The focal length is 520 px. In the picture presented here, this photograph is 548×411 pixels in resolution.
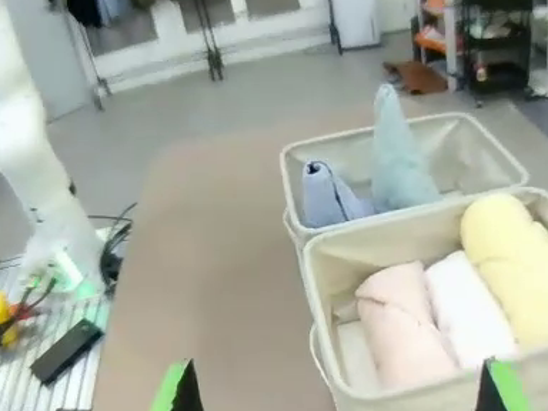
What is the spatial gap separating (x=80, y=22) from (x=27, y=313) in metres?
3.609

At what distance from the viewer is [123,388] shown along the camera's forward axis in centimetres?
60.2

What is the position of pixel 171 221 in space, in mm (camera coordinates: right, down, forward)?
(-177, 27, 888)

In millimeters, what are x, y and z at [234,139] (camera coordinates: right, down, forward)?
(-85, -141, 1099)

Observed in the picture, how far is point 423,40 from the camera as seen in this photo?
3.276m

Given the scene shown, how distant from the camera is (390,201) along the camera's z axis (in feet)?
2.218

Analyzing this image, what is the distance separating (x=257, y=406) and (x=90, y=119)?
3918 millimetres

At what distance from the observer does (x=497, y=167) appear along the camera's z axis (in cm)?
63.3

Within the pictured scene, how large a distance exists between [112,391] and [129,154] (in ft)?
9.257

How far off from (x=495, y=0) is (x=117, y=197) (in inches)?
95.66

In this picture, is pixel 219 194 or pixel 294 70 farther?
pixel 294 70

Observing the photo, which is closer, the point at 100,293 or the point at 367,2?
the point at 100,293

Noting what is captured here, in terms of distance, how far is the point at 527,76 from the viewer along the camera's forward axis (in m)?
2.852

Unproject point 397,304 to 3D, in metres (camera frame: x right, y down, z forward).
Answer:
(0.125, 0.101, 0.510)

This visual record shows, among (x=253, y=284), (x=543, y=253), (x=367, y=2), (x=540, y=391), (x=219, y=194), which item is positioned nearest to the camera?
(x=540, y=391)

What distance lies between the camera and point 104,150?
3.436 m

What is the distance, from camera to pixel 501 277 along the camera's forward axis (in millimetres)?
457

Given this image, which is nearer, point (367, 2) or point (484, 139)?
point (484, 139)

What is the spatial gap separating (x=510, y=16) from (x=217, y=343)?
2.976 metres

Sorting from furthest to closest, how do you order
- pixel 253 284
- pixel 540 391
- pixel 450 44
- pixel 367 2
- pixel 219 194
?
pixel 367 2 → pixel 450 44 → pixel 219 194 → pixel 253 284 → pixel 540 391

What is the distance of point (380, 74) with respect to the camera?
11.662 feet

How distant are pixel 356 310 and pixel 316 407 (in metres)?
0.129

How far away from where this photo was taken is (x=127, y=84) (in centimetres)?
437.7
